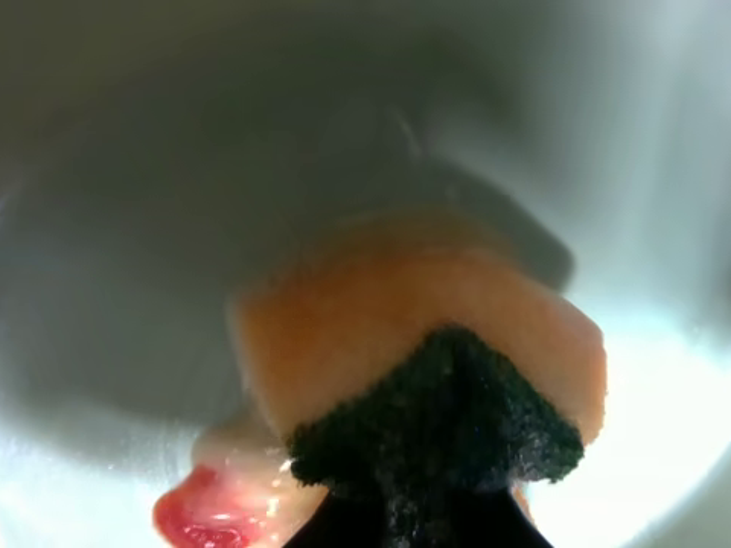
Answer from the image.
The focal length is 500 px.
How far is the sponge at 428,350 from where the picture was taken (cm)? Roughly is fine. 8
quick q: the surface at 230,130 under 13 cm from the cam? yes
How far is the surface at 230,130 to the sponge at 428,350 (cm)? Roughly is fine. 4
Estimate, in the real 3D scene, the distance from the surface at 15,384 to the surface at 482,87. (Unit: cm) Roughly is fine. 8
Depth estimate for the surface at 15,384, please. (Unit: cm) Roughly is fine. 8
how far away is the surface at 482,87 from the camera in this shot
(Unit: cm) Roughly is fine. 7
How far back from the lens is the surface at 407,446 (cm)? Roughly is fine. 7
